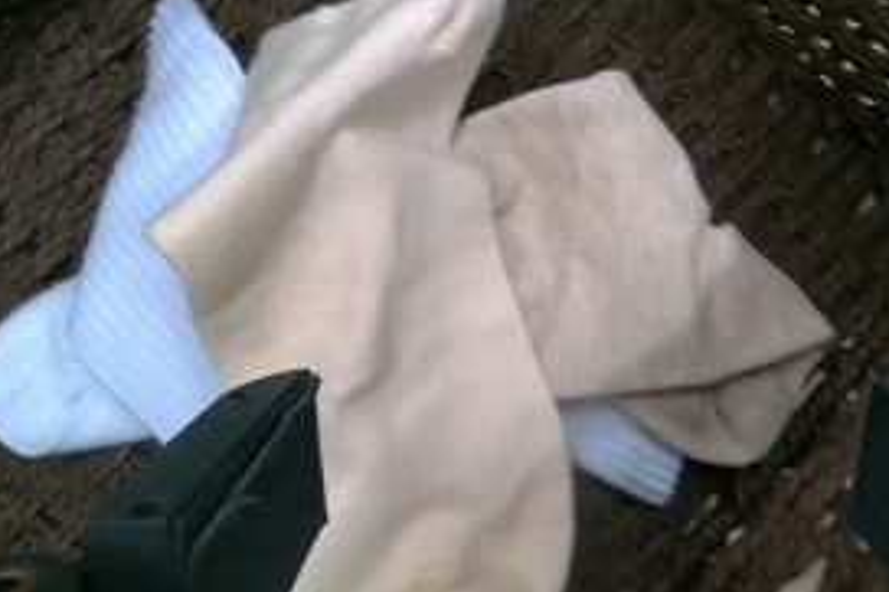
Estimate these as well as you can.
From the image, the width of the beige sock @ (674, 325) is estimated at 5.8 centimetres.
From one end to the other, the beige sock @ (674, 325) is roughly 11.8 centimetres.
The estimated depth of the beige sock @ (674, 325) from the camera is 18.2 centimetres.
